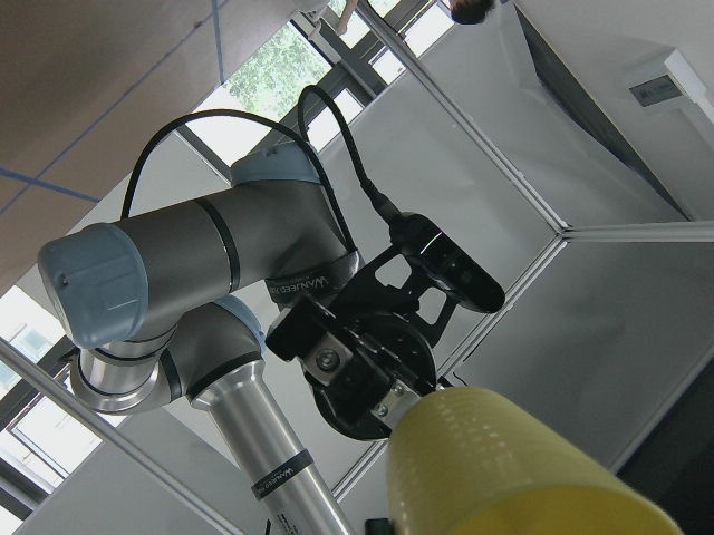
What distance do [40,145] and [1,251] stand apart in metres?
0.305

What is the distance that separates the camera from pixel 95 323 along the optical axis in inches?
13.71

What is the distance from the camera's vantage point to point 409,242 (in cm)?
33.8

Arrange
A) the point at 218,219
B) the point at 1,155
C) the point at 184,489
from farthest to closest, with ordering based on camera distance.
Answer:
the point at 184,489, the point at 1,155, the point at 218,219

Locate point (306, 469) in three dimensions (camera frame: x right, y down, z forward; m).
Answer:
(-0.055, 0.215, 0.560)

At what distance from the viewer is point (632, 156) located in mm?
3051

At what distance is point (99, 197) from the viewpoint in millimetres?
1160

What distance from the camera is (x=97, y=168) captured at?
99.2 cm

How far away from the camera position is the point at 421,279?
13.91 inches

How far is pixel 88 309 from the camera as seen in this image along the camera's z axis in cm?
34.4

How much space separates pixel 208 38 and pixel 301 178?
622 millimetres

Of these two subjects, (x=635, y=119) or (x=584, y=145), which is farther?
(x=584, y=145)

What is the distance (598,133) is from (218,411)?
3.067m

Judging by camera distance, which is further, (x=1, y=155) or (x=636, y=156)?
(x=636, y=156)

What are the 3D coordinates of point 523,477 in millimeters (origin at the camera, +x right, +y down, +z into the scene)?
(37, 46, 116)

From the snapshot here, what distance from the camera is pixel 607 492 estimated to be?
12.4 centimetres

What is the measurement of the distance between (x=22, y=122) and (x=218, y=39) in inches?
17.28

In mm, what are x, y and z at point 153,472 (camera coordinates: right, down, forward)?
(-482, 476, 1223)

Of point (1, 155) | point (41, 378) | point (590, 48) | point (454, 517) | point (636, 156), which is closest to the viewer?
point (454, 517)

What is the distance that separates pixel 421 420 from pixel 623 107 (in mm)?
3172

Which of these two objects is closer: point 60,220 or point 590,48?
point 60,220

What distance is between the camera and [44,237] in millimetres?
1060

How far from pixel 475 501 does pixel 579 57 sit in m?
3.149
